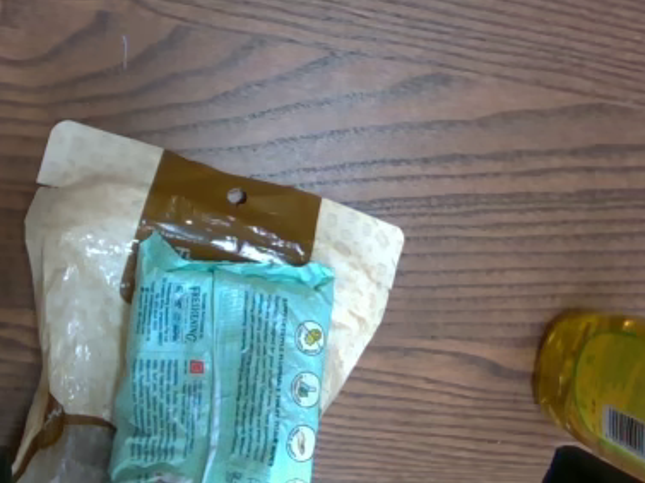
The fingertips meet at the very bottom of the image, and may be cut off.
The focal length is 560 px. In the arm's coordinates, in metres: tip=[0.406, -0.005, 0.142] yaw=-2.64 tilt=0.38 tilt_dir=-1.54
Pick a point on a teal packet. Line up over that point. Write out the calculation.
Teal packet: pixel (226, 336)
Going straight down, the gripper lands at: (213, 333)
Gap right in the picture ≈ 0.005 m
Gap up in the picture ≈ -0.002 m
Picture right, in the arm's axes = (cos(yaw), sin(yaw)) = (cos(-2.64), sin(-2.64)) = (-0.877, -0.481)
Picture up, in the arm's axes = (-sin(yaw), cos(yaw)) = (0.481, -0.877)
Move = gap right · picture right + gap up · picture up = 0.005 · (-0.877, -0.481) + (-0.002) · (0.481, -0.877) = (-0.005, -0.001) m
Target = tip + move = (0.406, -0.005) + (-0.005, -0.001) = (0.401, -0.006) m
Length of the move = √((-0.005)² + (-0.001)²) = 0.005 m
Already lined up (within 0.02 m)? 0.005 < 0.02, so yes
